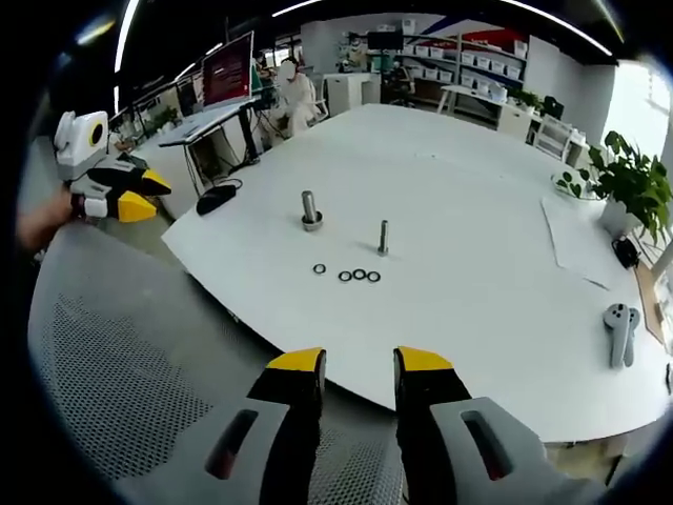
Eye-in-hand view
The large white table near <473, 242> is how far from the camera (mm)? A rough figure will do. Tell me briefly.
341 millimetres or so.
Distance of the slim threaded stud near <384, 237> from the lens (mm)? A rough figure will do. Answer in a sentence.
It's about 313 millimetres away.
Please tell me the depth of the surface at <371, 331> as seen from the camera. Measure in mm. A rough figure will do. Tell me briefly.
Approximately 257 millimetres.
